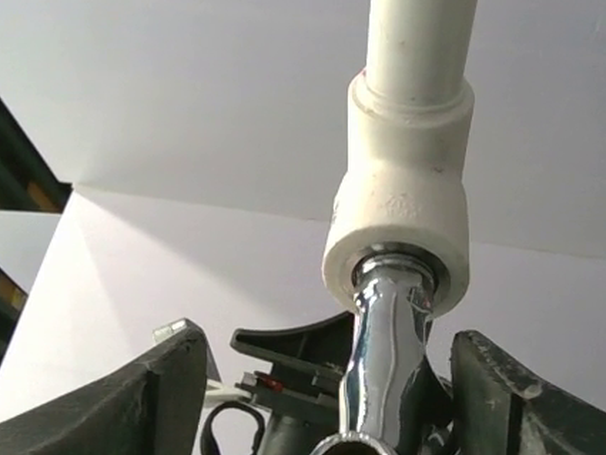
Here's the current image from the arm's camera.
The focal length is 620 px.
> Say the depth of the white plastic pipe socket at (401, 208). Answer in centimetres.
The white plastic pipe socket at (401, 208) sits about 15.5 centimetres away.
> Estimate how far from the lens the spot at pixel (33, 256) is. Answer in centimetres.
The camera is 120.3 centimetres from the spot at pixel (33, 256).
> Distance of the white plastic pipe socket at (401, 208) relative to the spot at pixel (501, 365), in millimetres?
That's roughly 54 millimetres.
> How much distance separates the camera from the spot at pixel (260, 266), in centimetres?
Roughly 95.5 centimetres from the viewpoint.
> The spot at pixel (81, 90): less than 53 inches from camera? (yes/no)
yes
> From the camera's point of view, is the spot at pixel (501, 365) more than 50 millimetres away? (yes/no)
yes
